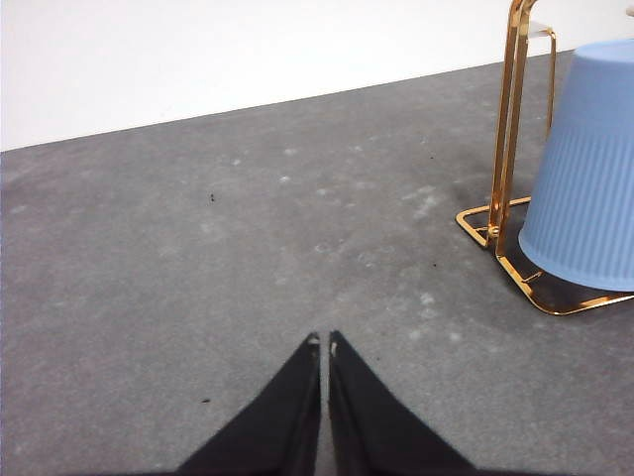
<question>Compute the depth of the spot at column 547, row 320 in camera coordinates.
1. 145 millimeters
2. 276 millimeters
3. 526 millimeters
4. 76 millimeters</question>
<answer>2</answer>
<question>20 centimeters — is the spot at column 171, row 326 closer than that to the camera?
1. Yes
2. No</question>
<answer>2</answer>
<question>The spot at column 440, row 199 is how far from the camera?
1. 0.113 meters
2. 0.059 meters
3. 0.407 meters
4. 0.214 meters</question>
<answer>3</answer>
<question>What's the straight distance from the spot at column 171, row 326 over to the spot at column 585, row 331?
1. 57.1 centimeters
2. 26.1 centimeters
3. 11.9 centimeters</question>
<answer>2</answer>
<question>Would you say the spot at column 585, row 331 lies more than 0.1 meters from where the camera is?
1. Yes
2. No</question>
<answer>1</answer>
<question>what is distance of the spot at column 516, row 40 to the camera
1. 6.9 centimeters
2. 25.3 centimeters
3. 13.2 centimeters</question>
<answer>2</answer>
